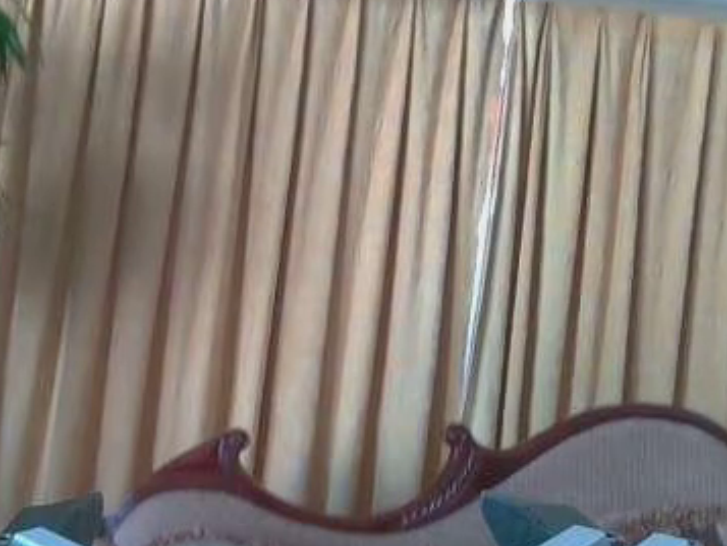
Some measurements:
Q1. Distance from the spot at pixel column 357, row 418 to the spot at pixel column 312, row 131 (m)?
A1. 0.94 m.

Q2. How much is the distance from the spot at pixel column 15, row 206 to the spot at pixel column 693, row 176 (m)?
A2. 2.24 m.

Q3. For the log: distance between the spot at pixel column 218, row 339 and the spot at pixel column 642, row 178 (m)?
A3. 1.50 m.

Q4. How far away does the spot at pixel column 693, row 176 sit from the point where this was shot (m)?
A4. 2.85 m.

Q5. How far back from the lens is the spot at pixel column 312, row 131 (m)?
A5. 2.66 m.

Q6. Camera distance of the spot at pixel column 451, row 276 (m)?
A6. 2.66 m.

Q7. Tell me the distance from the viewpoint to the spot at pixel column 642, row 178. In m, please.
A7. 2.83 m.

